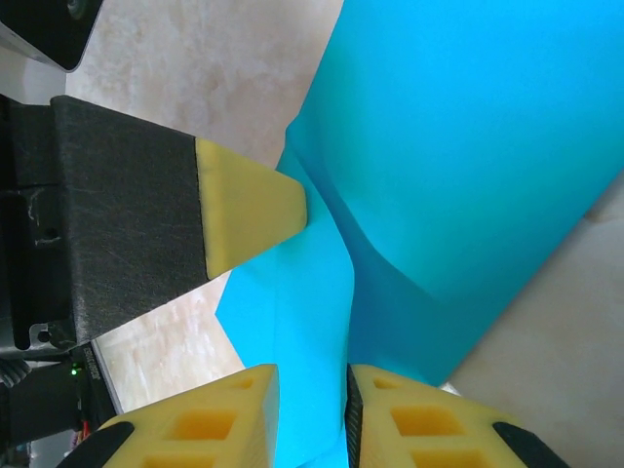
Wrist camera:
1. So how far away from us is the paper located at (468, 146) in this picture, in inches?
approximately 3.7 in
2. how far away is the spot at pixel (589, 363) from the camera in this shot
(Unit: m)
approximately 0.076 m
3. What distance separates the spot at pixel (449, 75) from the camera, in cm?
approximately 9.6 cm
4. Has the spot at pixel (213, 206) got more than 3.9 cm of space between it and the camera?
yes
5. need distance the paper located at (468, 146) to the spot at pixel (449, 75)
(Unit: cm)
approximately 1.9 cm
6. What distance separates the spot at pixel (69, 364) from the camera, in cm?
approximately 35.4 cm
